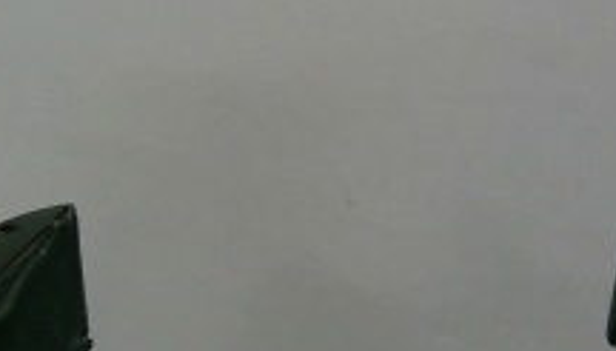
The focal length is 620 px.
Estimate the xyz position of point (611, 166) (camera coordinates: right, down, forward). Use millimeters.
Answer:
(82, -2, 170)

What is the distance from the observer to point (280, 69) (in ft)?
0.603

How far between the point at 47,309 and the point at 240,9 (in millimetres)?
137

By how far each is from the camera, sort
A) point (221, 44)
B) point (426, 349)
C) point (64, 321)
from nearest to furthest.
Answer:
point (64, 321) < point (426, 349) < point (221, 44)

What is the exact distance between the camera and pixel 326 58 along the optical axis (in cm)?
18.7

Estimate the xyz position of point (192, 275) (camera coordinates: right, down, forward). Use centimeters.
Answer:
(-2.8, 2.4, 14.8)

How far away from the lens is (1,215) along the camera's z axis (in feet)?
0.507

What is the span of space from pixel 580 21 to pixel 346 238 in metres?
0.109

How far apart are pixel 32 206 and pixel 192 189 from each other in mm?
41

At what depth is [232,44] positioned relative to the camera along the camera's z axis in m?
0.189

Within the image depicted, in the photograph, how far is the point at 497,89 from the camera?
0.183 metres

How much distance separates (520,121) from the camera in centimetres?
17.7

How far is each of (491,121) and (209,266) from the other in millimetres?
89

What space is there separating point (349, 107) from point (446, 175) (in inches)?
1.32

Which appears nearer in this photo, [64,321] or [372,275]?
[64,321]

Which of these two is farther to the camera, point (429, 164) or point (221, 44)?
point (221, 44)

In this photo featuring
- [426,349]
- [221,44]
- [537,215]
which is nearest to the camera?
[426,349]

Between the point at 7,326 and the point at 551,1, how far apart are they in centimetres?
19.0

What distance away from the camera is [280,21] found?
194mm

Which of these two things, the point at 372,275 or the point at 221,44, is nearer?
the point at 372,275

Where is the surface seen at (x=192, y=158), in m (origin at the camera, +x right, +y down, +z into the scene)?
(-0.031, -0.005, 0.166)

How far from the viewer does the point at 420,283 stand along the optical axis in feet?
0.490

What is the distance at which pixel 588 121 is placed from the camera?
0.583 feet
